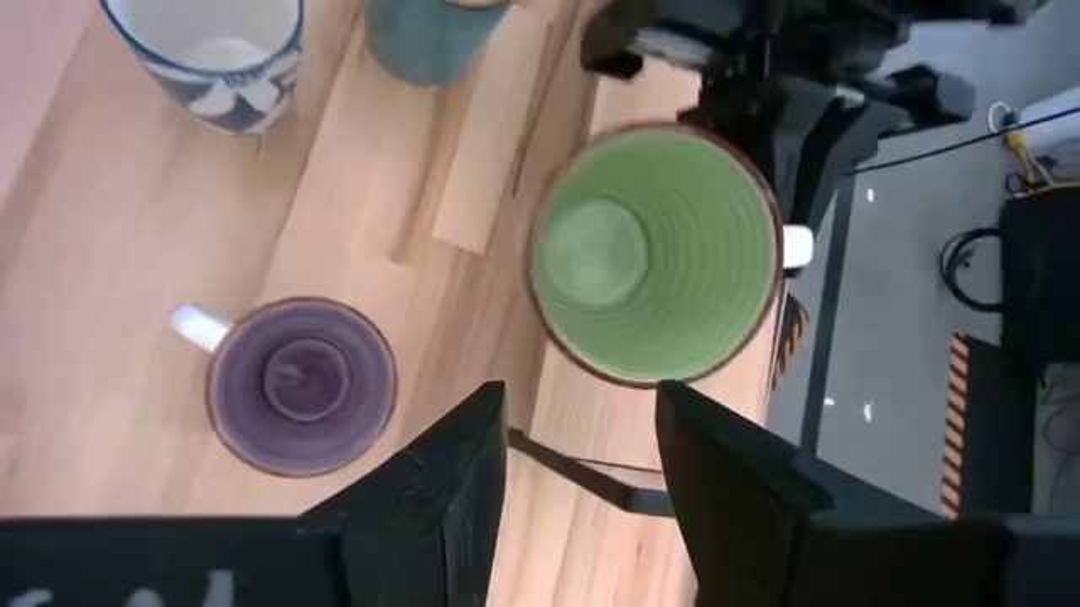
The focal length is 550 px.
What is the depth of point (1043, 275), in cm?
185.8
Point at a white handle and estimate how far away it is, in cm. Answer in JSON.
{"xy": [205, 327], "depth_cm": 26.1}
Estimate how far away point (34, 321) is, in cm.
30.4
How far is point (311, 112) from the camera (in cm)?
37.0
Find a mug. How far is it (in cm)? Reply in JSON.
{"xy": [301, 378], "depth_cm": 34.9}
